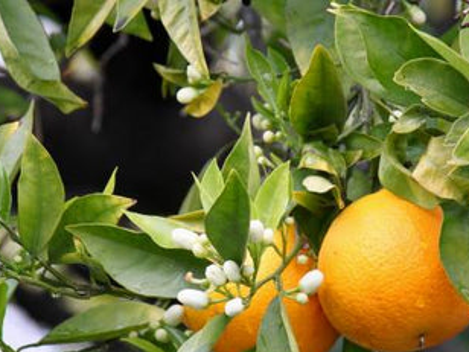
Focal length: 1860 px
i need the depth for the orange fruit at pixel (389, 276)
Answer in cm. Along the camera's viewing axis, the orange fruit at pixel (389, 276) is 86.6 centimeters out.
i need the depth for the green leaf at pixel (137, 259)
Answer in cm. Along the camera's viewing axis, the green leaf at pixel (137, 259) is 89.0 centimeters out.
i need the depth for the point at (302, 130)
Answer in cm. Along the camera's viewing axis, the point at (302, 130) is 90.1 centimeters out.
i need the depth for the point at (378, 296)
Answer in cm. Along the camera's viewing axis, the point at (378, 296) is 86.8 centimeters out.
